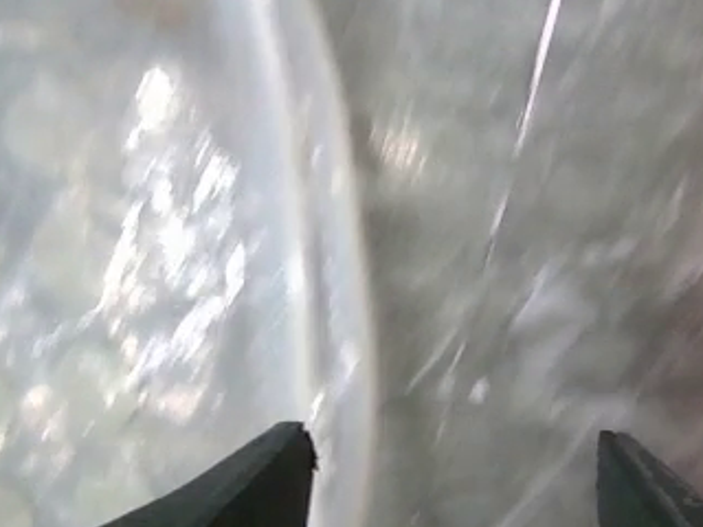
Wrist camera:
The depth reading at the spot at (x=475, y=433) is 275 mm.
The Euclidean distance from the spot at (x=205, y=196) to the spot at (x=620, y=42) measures 139 mm.
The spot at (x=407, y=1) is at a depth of 274 mm.
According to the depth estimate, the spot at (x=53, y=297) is 293 mm from the camera.
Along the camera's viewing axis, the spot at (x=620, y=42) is 265 mm out.
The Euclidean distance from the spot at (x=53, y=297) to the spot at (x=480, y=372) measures 139 mm.
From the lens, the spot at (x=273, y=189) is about 282 mm away.
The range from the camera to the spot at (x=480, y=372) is 274 mm.
